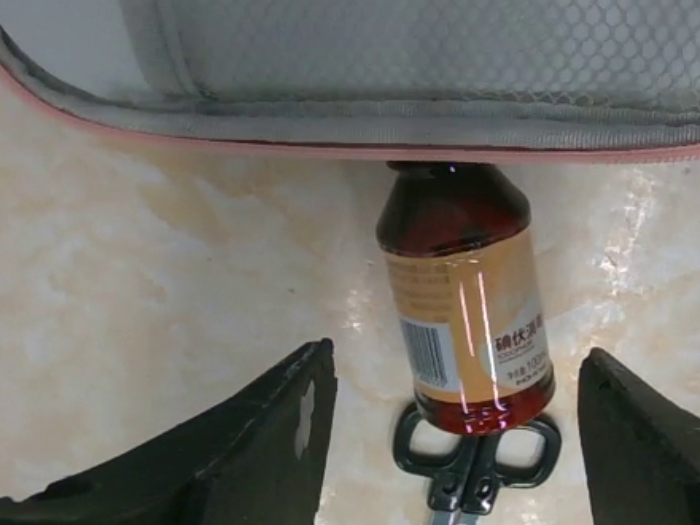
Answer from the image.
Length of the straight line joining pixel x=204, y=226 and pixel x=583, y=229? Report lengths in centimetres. 12.2 centimetres
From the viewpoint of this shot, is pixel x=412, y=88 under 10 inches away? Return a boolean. True
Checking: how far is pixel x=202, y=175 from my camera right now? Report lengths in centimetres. 21.9 centimetres
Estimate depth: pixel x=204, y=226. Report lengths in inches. 8.9 inches
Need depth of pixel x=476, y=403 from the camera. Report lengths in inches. 7.7 inches
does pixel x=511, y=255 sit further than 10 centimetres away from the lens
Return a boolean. True
